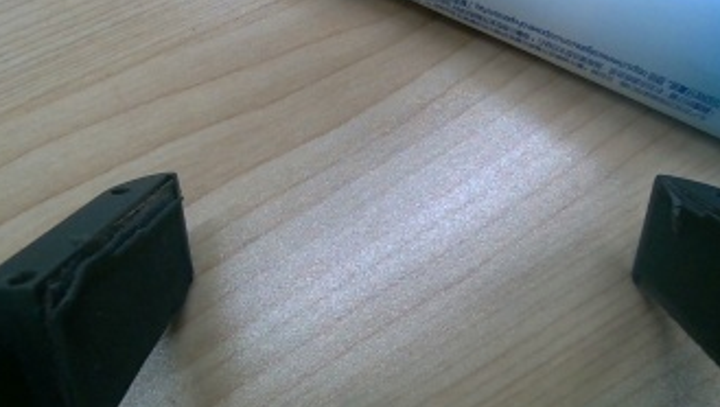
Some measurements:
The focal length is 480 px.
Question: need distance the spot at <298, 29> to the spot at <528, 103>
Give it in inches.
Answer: about 2.4 inches

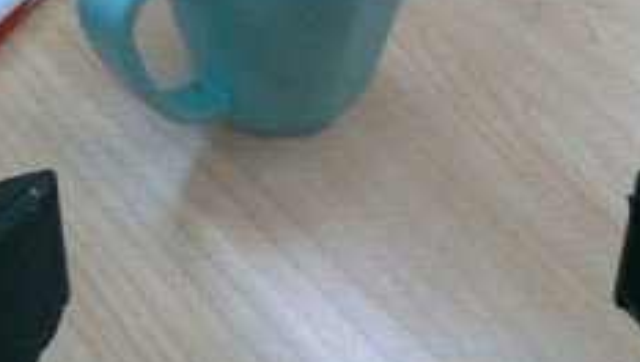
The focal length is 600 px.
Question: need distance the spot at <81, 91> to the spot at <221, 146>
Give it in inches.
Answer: about 2.5 inches

